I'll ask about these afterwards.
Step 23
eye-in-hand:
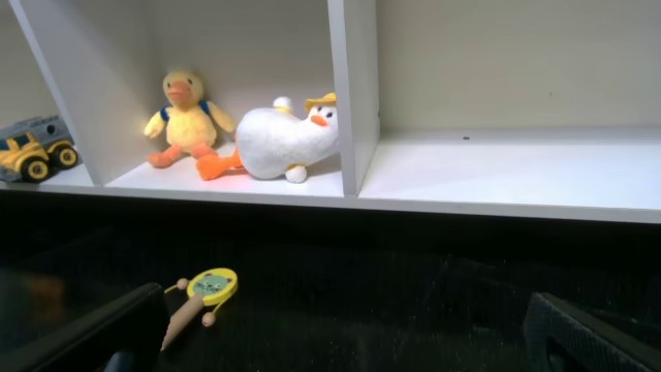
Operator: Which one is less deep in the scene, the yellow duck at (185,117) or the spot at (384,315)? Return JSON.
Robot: {"estimate": "spot at (384,315)"}
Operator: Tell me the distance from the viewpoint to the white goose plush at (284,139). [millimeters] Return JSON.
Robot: {"estimate_mm": 343}
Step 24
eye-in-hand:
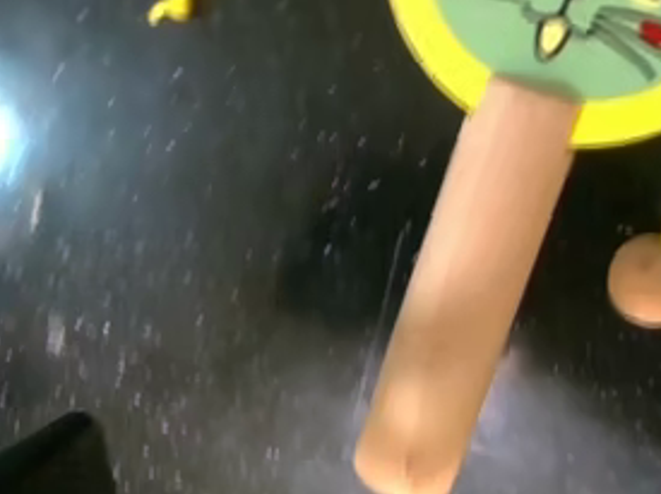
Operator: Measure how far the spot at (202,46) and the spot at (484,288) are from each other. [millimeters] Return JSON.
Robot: {"estimate_mm": 56}
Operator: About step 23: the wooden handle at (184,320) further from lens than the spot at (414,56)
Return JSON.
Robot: {"estimate": false}
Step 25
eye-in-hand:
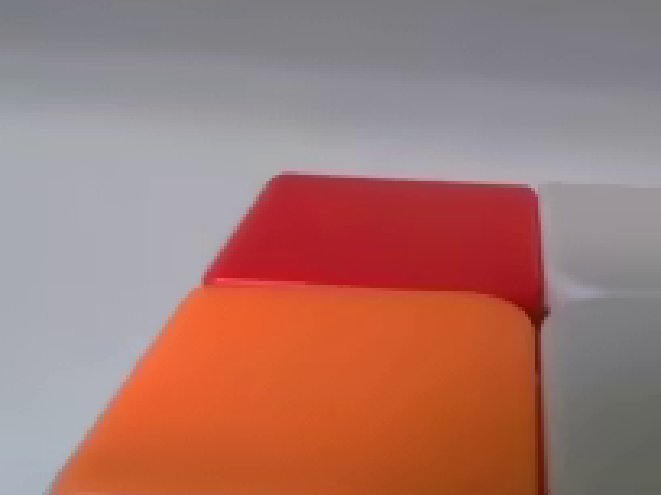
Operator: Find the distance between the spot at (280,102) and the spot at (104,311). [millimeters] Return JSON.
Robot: {"estimate_mm": 56}
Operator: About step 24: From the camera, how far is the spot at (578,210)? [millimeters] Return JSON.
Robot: {"estimate_mm": 109}
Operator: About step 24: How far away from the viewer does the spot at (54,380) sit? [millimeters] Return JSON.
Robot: {"estimate_mm": 147}
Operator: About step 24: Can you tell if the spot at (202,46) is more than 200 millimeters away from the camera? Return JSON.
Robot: {"estimate": false}
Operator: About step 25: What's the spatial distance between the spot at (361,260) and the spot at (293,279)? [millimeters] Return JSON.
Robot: {"estimate_mm": 6}
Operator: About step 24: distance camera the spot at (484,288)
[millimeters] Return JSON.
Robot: {"estimate_mm": 100}
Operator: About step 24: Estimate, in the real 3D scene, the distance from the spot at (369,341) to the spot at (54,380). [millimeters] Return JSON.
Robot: {"estimate_mm": 59}
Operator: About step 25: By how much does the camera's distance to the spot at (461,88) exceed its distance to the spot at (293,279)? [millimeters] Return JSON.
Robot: {"estimate_mm": 120}
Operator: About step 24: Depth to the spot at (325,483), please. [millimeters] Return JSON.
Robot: {"estimate_mm": 136}
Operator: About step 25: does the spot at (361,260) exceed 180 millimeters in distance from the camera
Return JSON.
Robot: {"estimate": false}
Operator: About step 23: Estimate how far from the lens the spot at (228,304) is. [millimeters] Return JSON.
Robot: {"estimate_mm": 333}
